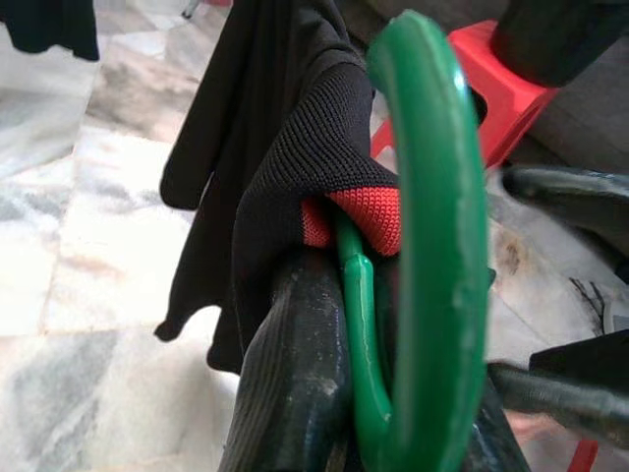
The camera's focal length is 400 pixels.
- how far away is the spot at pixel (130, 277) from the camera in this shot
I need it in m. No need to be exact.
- About 0.83 m.
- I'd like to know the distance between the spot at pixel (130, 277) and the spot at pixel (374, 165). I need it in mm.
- About 860 mm.
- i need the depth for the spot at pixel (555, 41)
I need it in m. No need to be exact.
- About 0.85 m.
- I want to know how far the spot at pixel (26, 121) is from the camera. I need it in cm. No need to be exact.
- About 94 cm.
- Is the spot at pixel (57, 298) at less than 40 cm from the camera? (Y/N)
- N.
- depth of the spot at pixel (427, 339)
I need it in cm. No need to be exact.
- About 5 cm.
